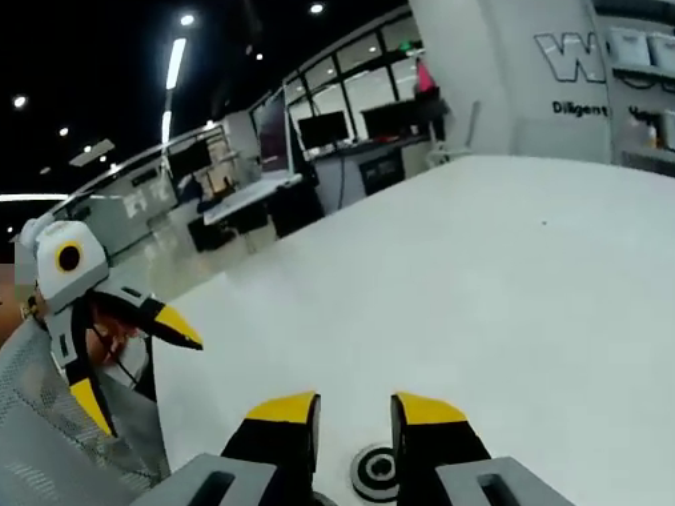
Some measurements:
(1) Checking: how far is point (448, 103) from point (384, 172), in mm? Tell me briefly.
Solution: Point (448, 103) and point (384, 172) are 840 millimeters apart.
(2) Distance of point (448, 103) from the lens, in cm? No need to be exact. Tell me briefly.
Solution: The estimated depth of point (448, 103) from the camera is 200 centimeters.
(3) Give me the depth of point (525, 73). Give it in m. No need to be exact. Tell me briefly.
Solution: In camera coordinates, point (525, 73) has a depth of 1.45 meters.
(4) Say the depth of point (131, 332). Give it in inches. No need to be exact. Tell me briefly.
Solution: Point (131, 332) sits 9 inches from the camera.
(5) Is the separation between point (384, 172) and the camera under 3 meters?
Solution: yes
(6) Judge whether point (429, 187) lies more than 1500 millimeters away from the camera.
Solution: no
